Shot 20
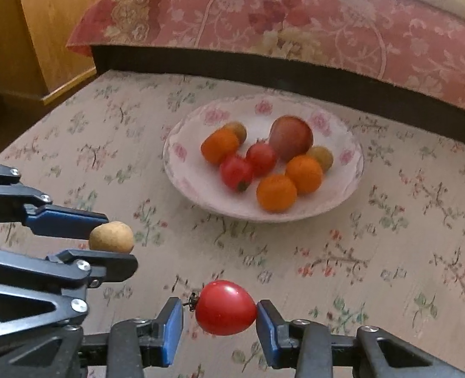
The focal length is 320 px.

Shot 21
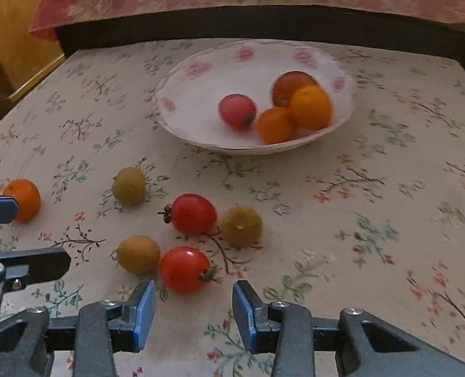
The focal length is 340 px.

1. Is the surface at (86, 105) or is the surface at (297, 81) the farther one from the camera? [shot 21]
Of the surface at (86, 105) and the surface at (297, 81), the more distant from the viewpoint is the surface at (86, 105).
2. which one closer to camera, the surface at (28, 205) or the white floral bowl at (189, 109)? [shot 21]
Of the two, the surface at (28, 205) and the white floral bowl at (189, 109), the one nearest the camera is the surface at (28, 205).
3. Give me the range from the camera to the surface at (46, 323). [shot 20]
From where the picture was taken, the surface at (46, 323) is about 8.9 cm away.
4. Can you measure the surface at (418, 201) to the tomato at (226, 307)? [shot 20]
The tomato at (226, 307) lies at a distance from the surface at (418, 201) of about 23.8 cm.
